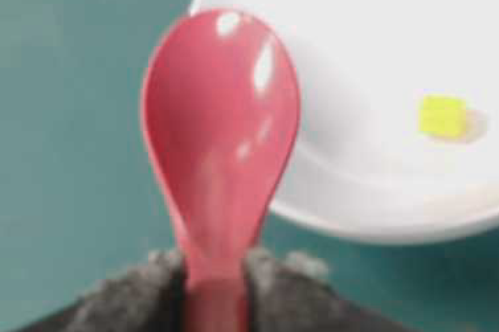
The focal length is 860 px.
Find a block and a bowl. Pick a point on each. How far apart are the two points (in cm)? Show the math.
Block: at (444, 117), depth: about 29.8 cm
Bowl: at (365, 203), depth: about 29.4 cm
Gap in the image plane: about 4.1 cm
Depth gap = 29.8 - 29.4 = 0.4 cm
Distance = sqrt(gap in the image plane^2 + depth gap^2) = sqrt(4.1^2 + 0.4^2) = 4.1 cm
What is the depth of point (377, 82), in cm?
32.3
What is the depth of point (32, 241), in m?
0.35
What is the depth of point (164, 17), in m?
0.39
